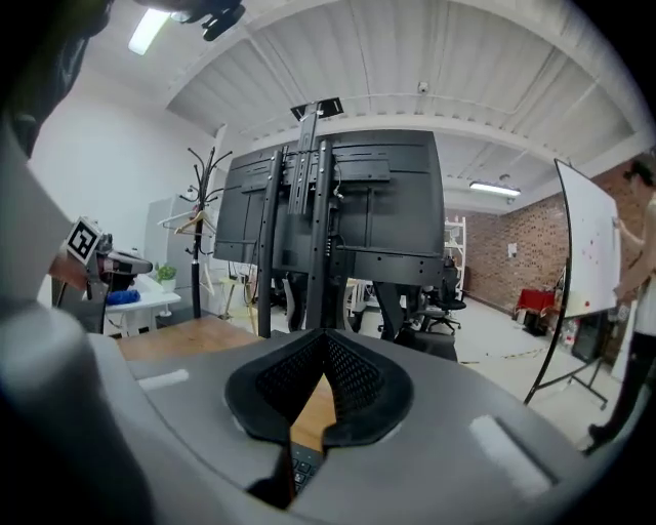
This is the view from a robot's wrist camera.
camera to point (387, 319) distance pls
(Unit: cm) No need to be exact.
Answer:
97 centimetres
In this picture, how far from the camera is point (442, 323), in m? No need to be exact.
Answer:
2.18 metres
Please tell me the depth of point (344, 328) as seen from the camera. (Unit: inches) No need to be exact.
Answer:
40 inches
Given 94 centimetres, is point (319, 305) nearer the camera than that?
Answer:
yes
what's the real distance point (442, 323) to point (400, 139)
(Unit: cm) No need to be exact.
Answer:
281 centimetres
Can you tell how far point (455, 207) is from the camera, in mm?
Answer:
2766 millimetres
